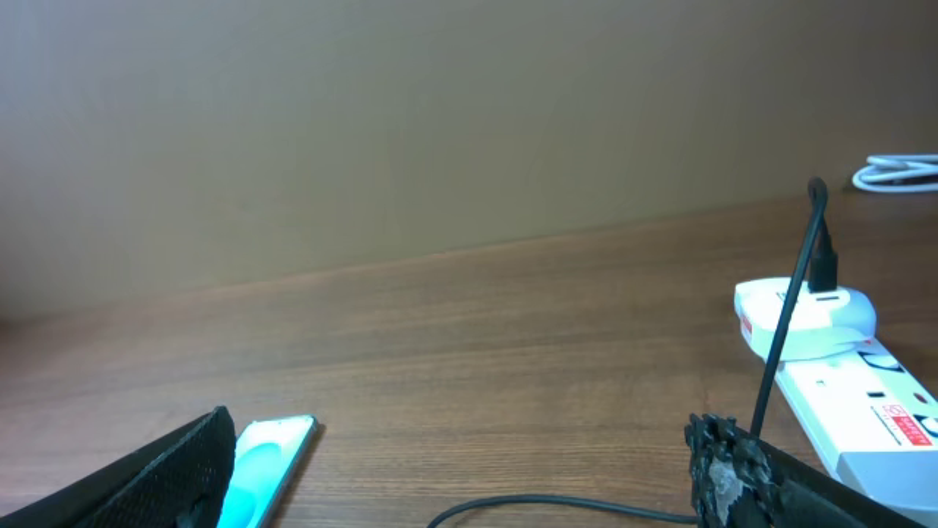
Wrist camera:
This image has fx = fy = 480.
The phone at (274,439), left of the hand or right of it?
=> left
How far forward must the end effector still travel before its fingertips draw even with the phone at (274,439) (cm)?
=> 21.4
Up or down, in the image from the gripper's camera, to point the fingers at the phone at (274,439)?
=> down
